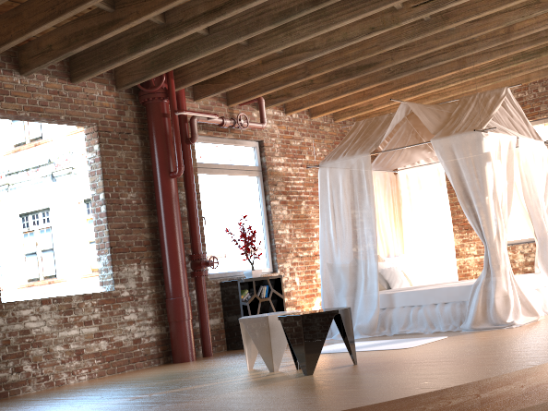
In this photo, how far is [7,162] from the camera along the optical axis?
28.8 meters

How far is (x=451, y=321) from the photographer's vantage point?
864 centimetres

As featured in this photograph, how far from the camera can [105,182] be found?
9104 mm

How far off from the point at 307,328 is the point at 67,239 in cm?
2137

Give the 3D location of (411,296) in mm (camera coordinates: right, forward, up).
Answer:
(1549, 9069, -1033)

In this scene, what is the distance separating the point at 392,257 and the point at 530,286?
2184mm

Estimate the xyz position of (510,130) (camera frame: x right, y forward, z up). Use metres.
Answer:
(2.75, 9.28, 0.88)

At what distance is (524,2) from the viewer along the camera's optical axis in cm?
873

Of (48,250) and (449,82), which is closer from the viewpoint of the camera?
(449,82)

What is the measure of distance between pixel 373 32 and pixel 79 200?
755 inches

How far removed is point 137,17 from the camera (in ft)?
24.4

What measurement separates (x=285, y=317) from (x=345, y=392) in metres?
1.46

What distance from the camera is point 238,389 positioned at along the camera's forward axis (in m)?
6.18

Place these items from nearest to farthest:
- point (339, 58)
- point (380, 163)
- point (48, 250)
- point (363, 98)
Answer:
point (339, 58) → point (380, 163) → point (363, 98) → point (48, 250)

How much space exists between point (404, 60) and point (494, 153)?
1.82m

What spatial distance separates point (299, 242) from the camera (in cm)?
1149

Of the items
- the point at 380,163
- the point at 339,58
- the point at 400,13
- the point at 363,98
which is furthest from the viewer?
the point at 363,98

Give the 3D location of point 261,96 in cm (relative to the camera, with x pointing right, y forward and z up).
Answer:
(-15, 1073, 141)

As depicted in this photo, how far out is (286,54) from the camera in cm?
937

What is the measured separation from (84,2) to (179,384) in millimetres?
3248

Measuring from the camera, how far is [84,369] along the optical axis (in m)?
8.54

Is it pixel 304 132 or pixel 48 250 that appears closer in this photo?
pixel 304 132

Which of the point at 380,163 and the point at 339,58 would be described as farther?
the point at 380,163
